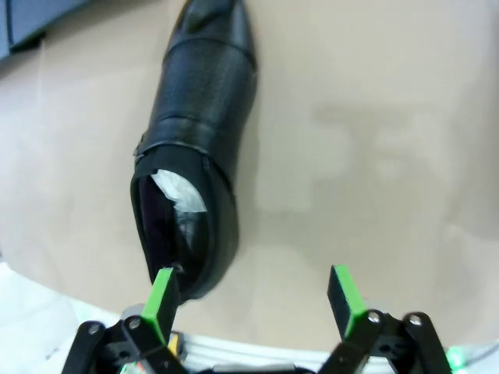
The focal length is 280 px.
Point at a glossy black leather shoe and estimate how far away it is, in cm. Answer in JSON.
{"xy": [185, 160], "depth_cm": 17.4}
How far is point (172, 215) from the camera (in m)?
0.22
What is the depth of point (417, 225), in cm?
22.9
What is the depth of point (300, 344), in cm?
28.7
